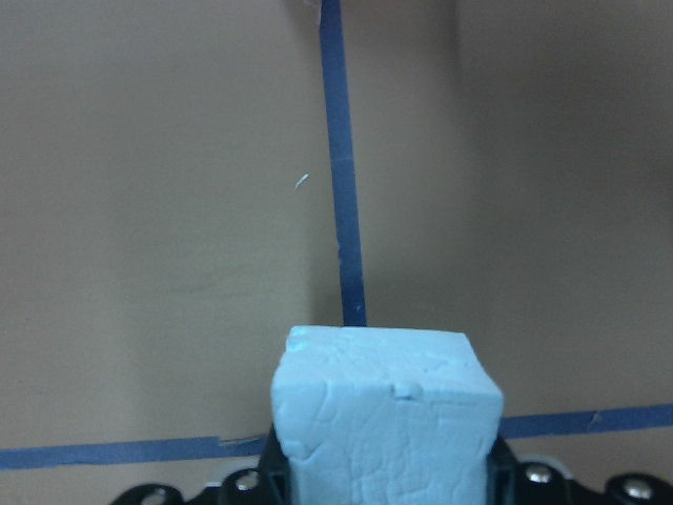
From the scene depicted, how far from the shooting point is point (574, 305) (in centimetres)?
20.8

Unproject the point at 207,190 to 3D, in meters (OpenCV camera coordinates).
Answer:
(-0.057, -0.027, 0.210)

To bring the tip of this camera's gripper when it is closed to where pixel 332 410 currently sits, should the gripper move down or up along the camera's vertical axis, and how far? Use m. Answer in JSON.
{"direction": "up", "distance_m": 0.018}

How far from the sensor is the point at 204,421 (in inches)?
8.55

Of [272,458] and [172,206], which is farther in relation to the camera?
[172,206]

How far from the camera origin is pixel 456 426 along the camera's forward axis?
123mm

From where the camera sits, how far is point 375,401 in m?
0.12

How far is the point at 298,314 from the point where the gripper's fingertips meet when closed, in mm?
68

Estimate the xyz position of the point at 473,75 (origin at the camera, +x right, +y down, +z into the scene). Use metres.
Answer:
(0.056, -0.075, 0.203)

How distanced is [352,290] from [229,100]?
0.10 metres

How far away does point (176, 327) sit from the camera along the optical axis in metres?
0.21

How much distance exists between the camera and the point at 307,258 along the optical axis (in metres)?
0.21

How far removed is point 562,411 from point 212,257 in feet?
0.54

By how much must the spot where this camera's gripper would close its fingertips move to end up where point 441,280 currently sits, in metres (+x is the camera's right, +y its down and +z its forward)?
(0.031, -0.046, 0.049)

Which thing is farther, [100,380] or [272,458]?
[100,380]

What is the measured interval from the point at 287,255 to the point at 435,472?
119mm

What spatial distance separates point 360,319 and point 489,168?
84mm

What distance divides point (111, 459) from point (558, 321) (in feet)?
0.68

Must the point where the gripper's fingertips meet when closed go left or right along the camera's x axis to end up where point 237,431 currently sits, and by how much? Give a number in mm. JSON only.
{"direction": "left", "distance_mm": 58}

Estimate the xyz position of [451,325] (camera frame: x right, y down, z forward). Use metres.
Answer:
(0.048, 0.031, 0.210)

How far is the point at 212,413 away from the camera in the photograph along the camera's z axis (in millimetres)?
217

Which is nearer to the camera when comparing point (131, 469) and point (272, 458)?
point (272, 458)

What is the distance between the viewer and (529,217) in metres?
0.21

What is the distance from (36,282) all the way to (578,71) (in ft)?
0.82

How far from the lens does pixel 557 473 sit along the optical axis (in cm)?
10.8
